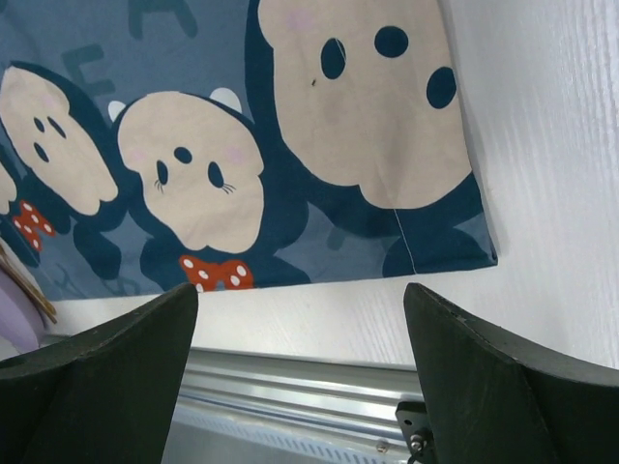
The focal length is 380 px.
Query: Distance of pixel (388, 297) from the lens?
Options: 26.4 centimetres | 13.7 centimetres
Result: 26.4 centimetres
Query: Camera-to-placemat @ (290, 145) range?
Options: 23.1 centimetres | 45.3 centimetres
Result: 23.1 centimetres
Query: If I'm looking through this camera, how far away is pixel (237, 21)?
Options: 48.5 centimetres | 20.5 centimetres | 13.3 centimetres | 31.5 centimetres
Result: 20.5 centimetres
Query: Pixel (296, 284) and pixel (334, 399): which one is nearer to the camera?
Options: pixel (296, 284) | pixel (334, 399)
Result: pixel (296, 284)
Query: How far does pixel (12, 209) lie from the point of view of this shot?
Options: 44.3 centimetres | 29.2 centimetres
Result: 44.3 centimetres
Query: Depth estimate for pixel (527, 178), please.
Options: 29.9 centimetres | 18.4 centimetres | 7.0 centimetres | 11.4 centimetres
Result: 18.4 centimetres
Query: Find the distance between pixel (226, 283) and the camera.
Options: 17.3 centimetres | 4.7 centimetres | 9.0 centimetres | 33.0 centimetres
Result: 33.0 centimetres
